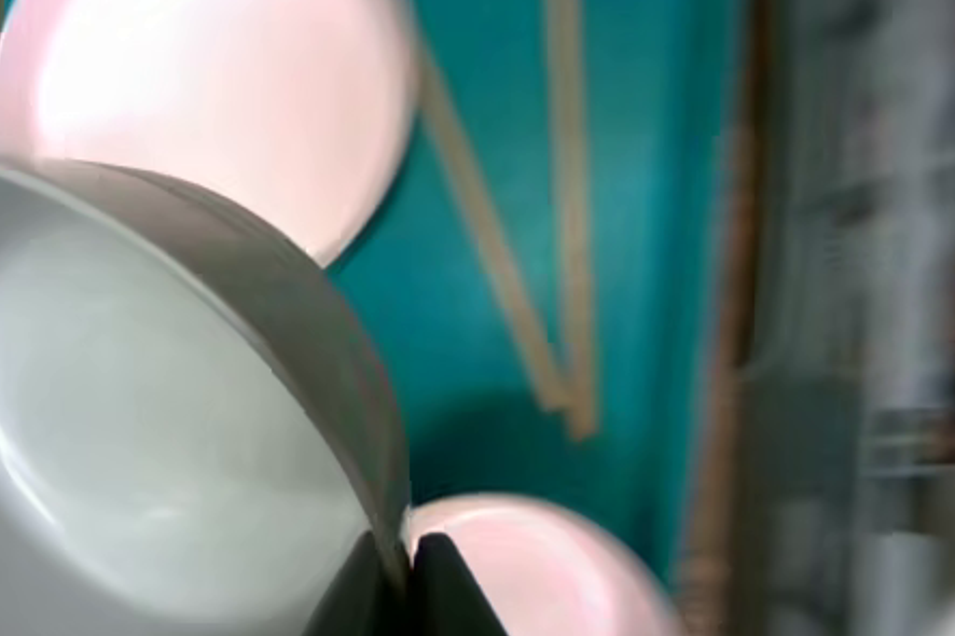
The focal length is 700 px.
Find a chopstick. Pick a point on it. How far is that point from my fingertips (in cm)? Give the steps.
Where the fingertips would meet: at (402, 570), depth ≈ 9.5 cm
Chopstick: at (464, 175), depth ≈ 27.9 cm
Forward = object depth - fingertip depth = 27.9 - 9.5 = 18.4 cm
Right of the fingertips ≈ 2.4 cm
Down from the fingertips ≈ -9.0 cm
Straight-line distance = √(forward² + right² + down²) = √(18.4² + 2.4² + (-9.0)²) = 20.6 cm
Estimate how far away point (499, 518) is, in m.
0.237
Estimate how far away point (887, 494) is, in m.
0.161
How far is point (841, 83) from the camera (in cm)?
20.3
